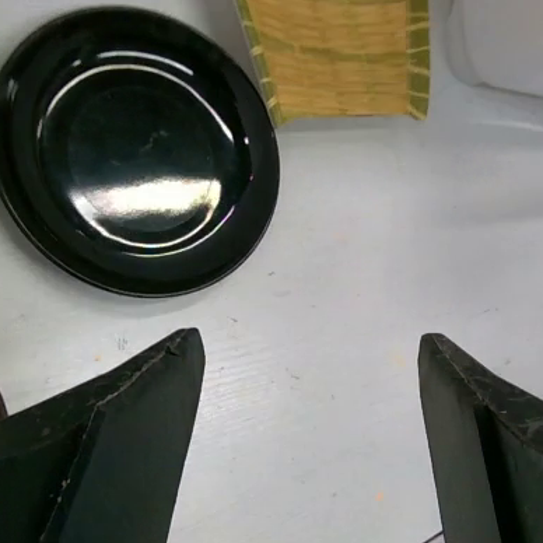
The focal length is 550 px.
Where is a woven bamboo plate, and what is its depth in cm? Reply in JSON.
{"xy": [333, 11], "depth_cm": 35.9}
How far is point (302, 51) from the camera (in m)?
0.337
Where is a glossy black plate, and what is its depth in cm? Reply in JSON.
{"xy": [135, 158], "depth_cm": 29.3}
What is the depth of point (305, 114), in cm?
33.0
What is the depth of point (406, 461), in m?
0.406
